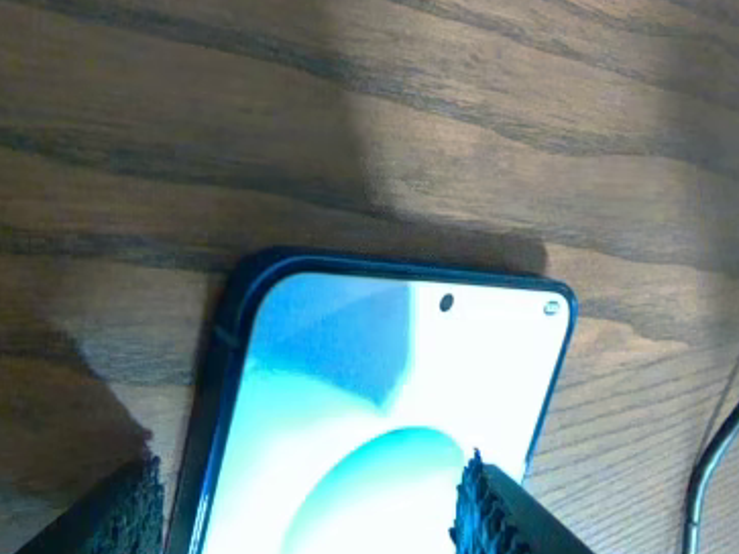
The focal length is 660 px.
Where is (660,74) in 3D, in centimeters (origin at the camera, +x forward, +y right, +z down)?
(14.5, 6.2, -4.3)

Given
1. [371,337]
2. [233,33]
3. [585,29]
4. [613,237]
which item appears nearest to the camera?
[233,33]

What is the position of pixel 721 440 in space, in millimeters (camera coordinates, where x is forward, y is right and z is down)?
(224, 113, 53)

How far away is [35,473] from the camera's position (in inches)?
3.26

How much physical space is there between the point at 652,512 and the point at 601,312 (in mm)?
93

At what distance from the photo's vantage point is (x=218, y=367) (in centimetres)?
9.2

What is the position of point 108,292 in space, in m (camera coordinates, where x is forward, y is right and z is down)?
(0.082, -0.033, 0.002)

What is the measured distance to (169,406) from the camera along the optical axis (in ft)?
0.305

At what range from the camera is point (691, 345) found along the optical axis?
197mm

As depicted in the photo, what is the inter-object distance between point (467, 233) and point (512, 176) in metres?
0.014

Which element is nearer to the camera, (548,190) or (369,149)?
(369,149)

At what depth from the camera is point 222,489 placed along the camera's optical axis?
0.310ft

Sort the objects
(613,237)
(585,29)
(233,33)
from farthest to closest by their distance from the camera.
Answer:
(613,237)
(585,29)
(233,33)

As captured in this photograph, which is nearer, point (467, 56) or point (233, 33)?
point (233, 33)

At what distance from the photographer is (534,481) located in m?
0.165

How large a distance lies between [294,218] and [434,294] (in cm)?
2.7

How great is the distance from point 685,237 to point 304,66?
0.406ft

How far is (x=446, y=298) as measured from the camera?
0.367 feet

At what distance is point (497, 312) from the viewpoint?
12.1cm

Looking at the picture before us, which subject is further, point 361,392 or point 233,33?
point 361,392

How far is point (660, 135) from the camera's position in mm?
153

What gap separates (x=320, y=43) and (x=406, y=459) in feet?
0.232

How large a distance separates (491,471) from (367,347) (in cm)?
2.7
